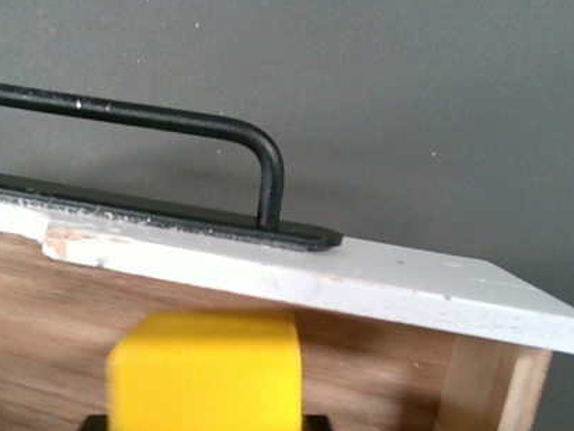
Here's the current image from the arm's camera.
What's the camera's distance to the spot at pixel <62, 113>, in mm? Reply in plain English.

The camera is 166 mm from the spot at pixel <62, 113>.

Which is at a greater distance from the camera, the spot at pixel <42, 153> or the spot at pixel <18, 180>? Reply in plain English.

The spot at pixel <42, 153>, I'd say.

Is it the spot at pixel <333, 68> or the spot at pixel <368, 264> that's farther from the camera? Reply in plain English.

The spot at pixel <333, 68>, I'd say.

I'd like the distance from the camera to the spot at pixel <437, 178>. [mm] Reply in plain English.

I'd say 321 mm.

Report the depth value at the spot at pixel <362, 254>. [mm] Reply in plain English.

That's 176 mm.

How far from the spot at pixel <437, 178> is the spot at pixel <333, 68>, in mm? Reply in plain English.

My estimate is 86 mm.

